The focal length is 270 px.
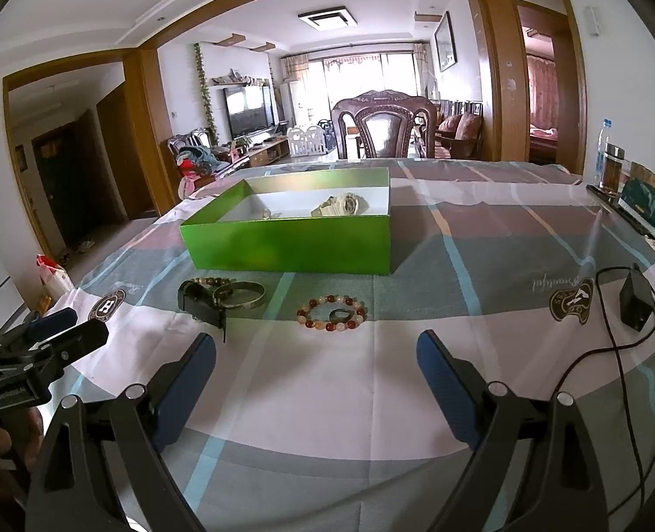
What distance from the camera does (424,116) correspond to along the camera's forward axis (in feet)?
3.12

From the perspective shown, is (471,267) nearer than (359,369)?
No

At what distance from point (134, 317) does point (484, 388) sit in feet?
1.23

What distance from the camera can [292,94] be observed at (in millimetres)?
5144

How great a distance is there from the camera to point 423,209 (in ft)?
1.42

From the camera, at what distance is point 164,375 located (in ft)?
0.25

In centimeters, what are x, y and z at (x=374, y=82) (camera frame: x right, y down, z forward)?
(105.5, -394.3, 479.9)

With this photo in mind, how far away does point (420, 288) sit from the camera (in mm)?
278

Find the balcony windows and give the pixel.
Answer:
(366,78)

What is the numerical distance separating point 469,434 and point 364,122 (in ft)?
3.79

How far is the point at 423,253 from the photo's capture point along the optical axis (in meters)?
0.33

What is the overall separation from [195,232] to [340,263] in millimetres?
192

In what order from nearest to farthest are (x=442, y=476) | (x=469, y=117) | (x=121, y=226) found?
(x=442, y=476), (x=469, y=117), (x=121, y=226)

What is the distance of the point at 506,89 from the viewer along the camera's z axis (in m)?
1.44

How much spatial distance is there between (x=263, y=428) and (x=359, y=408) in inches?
2.86

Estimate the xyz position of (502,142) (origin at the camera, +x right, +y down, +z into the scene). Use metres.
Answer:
(1.440, -0.998, 1.703)

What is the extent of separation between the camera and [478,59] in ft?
5.98

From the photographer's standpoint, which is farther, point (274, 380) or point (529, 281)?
point (529, 281)
